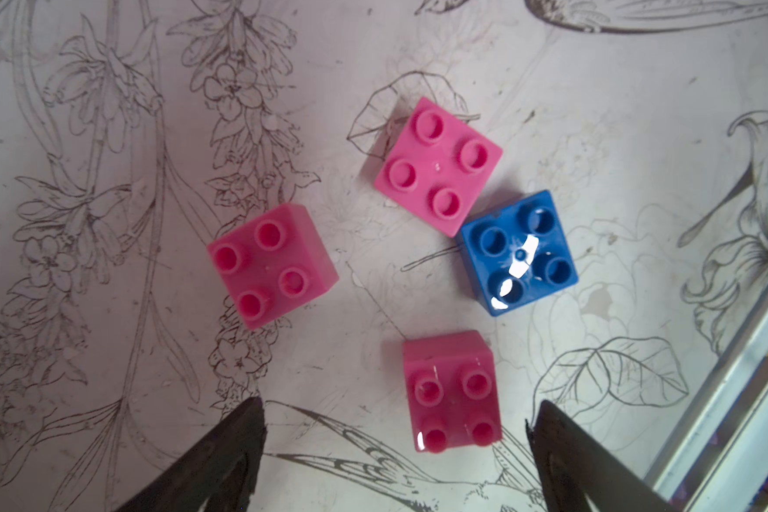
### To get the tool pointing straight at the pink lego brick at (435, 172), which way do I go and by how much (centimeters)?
1.1 right, 6.6 up

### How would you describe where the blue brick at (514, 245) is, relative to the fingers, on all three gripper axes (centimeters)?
3.8 right, 4.5 up, 2.5 forward

